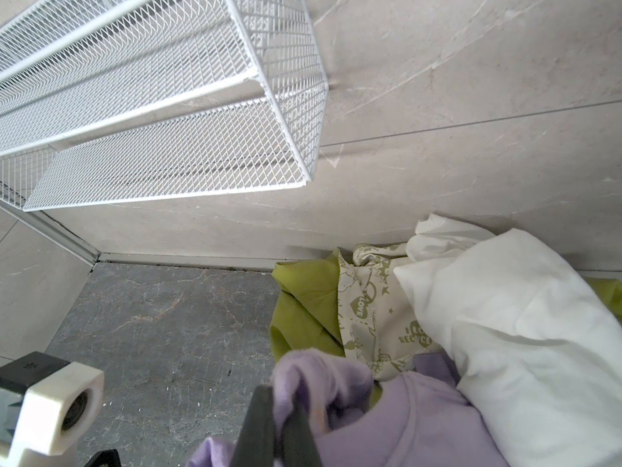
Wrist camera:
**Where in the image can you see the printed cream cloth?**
(373, 319)

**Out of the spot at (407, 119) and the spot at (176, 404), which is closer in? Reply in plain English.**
The spot at (407, 119) is closer to the camera.

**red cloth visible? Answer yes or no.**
no

